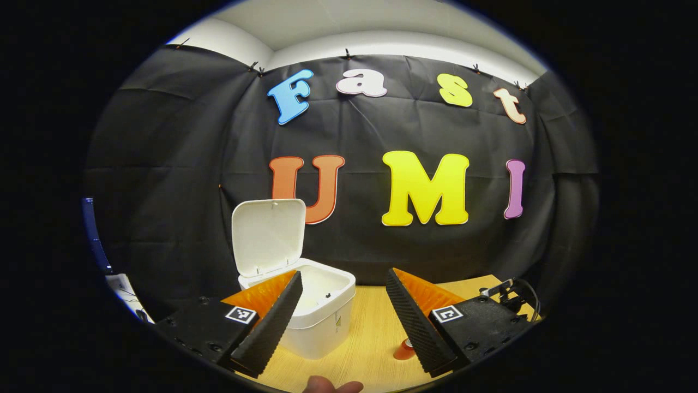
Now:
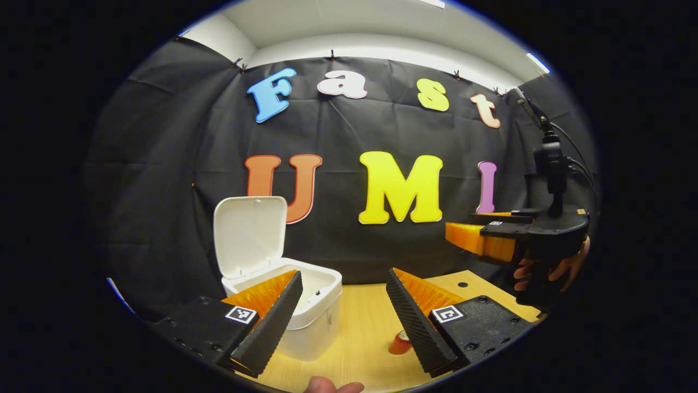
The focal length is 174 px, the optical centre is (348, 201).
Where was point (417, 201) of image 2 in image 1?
[442, 203]
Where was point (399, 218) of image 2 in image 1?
[423, 220]
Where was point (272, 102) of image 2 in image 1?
[292, 104]
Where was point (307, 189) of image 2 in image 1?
[330, 189]
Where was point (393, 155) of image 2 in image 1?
[417, 154]
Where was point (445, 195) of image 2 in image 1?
[471, 196]
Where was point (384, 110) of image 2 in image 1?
[405, 108]
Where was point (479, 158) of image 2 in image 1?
[506, 156]
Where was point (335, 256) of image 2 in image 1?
[357, 257]
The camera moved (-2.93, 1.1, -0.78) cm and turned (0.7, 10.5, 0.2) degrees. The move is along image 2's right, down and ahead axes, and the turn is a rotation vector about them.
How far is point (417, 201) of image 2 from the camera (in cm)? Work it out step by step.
Same point in image 1: (442, 203)
Lens distortion: too large to triangulate
Depth ~ 61.8 cm
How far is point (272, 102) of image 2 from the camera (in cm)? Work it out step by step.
Same point in image 1: (292, 104)
Lens distortion: too large to triangulate
Depth ~ 61.2 cm
